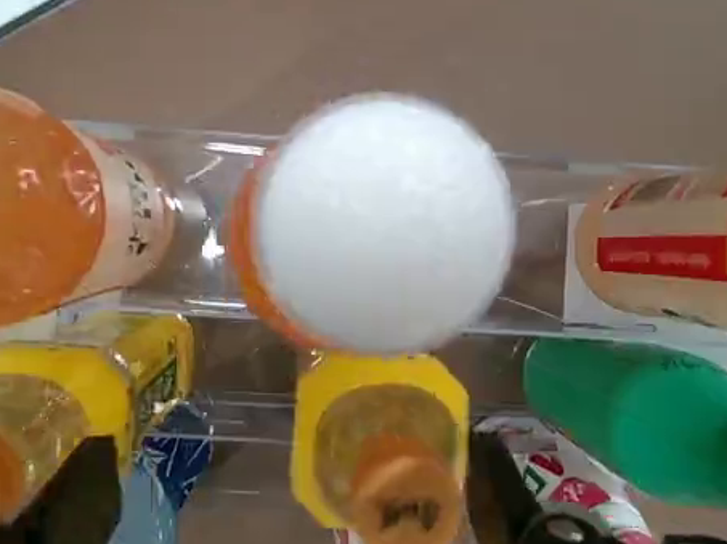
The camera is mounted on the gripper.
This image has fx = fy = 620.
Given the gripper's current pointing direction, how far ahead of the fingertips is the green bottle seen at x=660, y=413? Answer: ~4 in.
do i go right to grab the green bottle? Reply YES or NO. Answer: YES.
